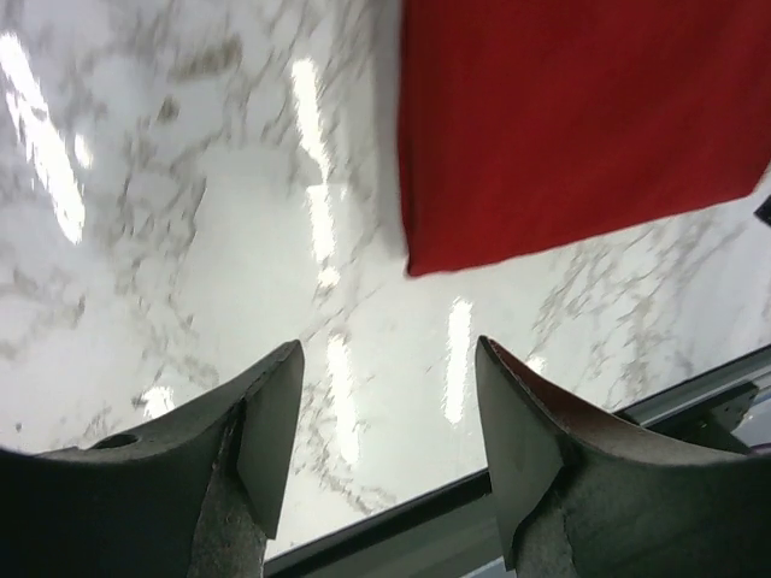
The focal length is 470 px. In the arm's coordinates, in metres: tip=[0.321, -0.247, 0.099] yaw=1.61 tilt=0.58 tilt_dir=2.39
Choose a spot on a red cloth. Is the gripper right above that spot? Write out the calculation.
Red cloth: at (563, 121)
Going straight down, the gripper lands at: (316, 260)
Gap right in the image ≈ 0.106 m
Gap up in the image ≈ 0.056 m
Image right, in the arm's axes = (cos(yaw), sin(yaw)) = (cos(1.61), sin(1.61)) = (-0.039, 0.999)
Image up, in the arm's axes = (-sin(yaw), cos(yaw)) = (-0.999, -0.039)
Move = gap right × image right + gap up × image up = 0.106 × (-0.039, 0.999) + 0.056 × (-0.999, -0.039) = (-0.060, 0.104) m
Goal = tip + move = (0.321, -0.247) + (-0.060, 0.104) = (0.261, -0.143) m
Length of the move = √((-0.060)² + 0.104²) = 0.120 m
Lined up (within 0.02 m)? 0.120 ≥ 0.02, so no
